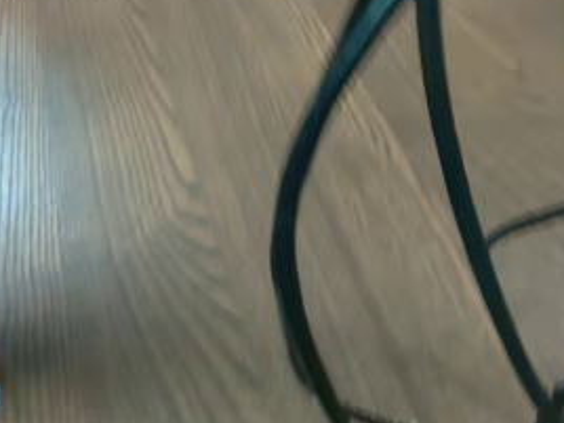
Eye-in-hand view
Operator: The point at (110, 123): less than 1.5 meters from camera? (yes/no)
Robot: yes
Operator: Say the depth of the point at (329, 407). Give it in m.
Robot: 0.417 meters
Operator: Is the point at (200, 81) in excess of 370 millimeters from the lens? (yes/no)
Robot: yes
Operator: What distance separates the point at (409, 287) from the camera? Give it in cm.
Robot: 46.6 centimeters
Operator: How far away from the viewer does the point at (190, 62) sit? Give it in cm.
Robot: 66.0 centimeters
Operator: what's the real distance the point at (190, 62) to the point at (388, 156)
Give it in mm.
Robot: 236 millimeters
